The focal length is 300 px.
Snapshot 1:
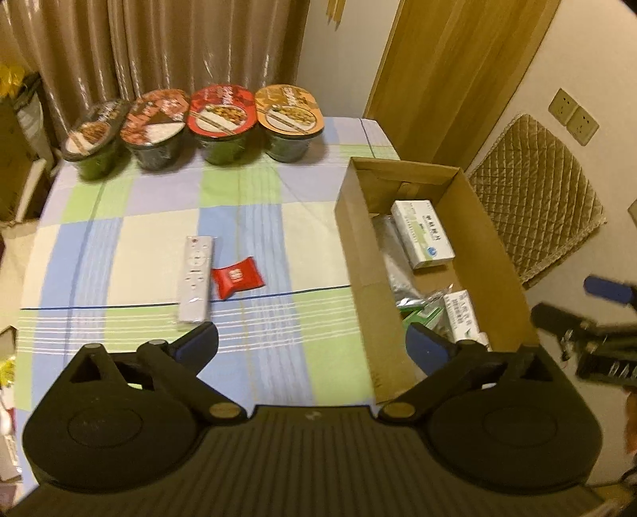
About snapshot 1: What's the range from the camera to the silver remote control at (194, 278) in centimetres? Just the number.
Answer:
40.0
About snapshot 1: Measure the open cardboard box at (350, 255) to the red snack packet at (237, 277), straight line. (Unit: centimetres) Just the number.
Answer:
17.1
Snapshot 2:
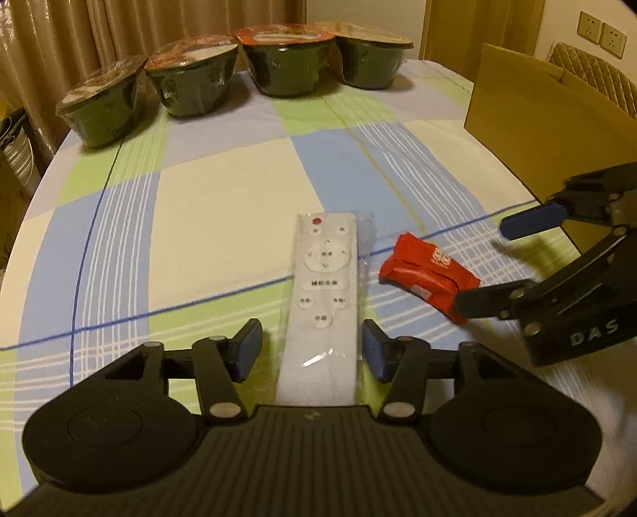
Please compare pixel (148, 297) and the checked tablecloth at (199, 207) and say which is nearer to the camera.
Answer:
pixel (148, 297)
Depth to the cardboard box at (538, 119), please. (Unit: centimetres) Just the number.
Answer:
21.7
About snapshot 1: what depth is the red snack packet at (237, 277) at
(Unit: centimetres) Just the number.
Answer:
41.3
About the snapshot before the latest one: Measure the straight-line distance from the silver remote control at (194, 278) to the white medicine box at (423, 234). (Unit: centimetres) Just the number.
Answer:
36.2
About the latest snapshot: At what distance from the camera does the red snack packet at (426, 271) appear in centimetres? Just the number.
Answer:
18.0
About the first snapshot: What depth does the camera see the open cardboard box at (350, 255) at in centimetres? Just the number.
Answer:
44.5
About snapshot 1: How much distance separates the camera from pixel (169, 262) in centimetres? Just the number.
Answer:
42.3
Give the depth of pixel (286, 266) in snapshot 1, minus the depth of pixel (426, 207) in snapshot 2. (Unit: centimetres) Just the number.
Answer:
21.5
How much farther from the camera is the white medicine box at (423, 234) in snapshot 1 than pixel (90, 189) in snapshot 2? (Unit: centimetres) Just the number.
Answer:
19.7
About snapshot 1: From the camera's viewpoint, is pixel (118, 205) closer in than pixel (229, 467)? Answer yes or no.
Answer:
no
